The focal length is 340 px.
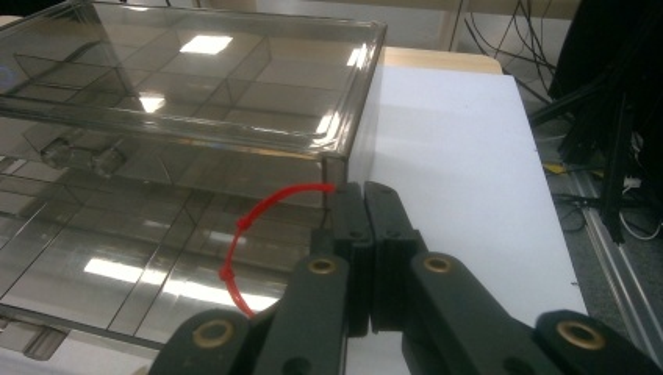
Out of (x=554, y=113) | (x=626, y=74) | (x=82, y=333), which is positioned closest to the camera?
(x=82, y=333)

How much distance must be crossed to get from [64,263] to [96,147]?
0.10m

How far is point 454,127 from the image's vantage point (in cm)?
29.7

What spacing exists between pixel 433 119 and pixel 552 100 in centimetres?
113.8

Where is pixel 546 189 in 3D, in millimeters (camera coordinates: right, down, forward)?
(157, 2, 246)

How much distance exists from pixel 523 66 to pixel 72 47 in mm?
1543

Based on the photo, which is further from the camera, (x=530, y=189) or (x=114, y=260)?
(x=530, y=189)

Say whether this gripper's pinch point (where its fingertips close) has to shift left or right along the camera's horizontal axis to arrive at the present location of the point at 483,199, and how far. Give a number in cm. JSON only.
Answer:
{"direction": "right", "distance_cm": 9.9}

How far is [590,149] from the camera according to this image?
3.623 feet

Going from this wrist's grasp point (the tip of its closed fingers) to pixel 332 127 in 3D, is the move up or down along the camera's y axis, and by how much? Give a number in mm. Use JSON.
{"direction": "up", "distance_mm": 29}

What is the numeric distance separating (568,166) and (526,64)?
48.2cm

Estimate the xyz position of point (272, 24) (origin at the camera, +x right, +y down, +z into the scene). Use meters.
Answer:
(-0.038, -0.107, 0.221)

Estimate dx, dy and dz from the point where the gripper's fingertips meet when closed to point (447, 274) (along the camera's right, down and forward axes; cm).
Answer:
(1.4, 1.0, -4.6)

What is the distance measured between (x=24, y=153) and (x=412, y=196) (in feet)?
0.73

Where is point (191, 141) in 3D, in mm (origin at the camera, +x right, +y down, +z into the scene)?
(-53, -18, 130)

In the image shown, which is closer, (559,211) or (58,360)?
(58,360)

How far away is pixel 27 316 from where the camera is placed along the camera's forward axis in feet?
0.41

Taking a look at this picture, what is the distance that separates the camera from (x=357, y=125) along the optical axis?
0.13 metres

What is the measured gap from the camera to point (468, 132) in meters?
0.29

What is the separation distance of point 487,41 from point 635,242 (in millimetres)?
995

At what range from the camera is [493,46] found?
4.858 feet

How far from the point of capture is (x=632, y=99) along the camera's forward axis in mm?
954

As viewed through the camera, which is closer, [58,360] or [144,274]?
[58,360]

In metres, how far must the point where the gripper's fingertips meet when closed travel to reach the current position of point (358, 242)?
0.04

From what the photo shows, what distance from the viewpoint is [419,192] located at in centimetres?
24.5

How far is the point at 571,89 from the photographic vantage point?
1.12 meters

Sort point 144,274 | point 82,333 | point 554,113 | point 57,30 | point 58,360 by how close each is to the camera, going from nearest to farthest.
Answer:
point 82,333 < point 58,360 < point 144,274 < point 57,30 < point 554,113
